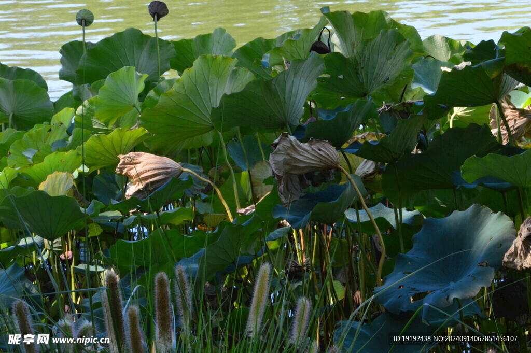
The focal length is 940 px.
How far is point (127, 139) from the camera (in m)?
3.456
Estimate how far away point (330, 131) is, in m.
3.091
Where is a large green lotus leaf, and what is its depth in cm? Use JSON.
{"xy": [448, 259], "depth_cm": 286.3}
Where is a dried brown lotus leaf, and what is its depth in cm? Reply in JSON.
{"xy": [147, 172], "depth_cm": 311.9}
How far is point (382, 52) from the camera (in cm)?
337.0
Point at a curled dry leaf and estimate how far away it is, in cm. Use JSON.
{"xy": [299, 163], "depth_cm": 280.0}
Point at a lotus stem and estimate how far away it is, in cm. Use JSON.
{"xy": [373, 224], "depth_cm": 287.7}
